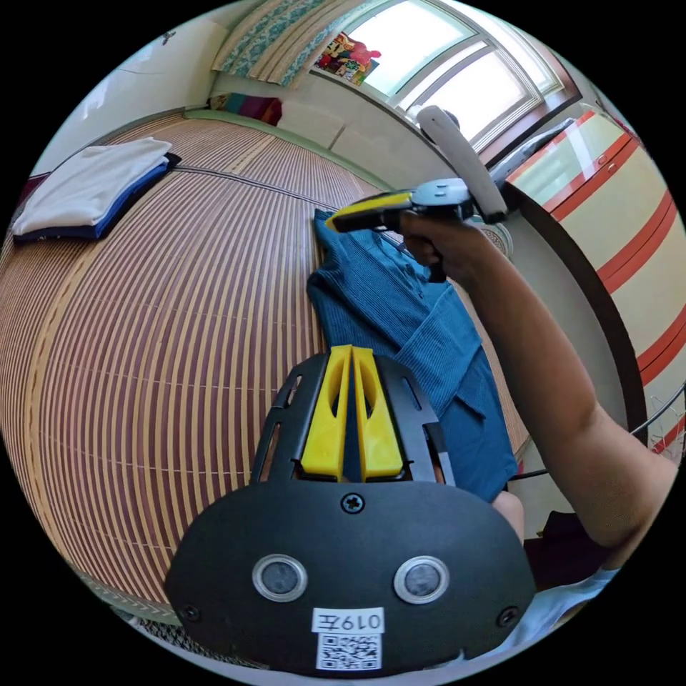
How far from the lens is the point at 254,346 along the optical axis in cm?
21.4

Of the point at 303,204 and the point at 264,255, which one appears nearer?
the point at 264,255

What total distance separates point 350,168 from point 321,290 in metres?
1.231

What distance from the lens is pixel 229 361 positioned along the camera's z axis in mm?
192

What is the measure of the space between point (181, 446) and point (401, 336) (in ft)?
1.186

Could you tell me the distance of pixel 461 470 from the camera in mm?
325

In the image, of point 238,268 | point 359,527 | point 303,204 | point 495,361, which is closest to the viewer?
point 359,527

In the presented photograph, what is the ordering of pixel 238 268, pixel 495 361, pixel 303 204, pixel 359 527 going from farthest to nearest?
pixel 495 361 > pixel 303 204 > pixel 238 268 > pixel 359 527

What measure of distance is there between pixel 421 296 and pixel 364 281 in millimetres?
199

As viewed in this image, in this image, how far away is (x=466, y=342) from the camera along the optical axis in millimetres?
542

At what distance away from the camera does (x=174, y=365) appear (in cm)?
15.9

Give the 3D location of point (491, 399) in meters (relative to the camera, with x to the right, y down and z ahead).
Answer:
(0.425, 0.147, 0.493)

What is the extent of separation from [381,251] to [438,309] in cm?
22.3

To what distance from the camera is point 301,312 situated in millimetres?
267

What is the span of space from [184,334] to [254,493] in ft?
0.665

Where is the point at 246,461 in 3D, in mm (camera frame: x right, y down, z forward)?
(-96, 107, 162)

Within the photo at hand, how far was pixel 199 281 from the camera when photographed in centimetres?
20.6

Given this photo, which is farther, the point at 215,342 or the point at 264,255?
the point at 264,255

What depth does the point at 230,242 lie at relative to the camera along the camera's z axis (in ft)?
0.842

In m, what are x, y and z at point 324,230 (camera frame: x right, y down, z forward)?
(-0.043, -0.229, 0.350)

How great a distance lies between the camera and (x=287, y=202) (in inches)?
15.45

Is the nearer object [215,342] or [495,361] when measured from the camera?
[215,342]

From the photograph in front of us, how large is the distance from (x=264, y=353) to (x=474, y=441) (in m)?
0.473
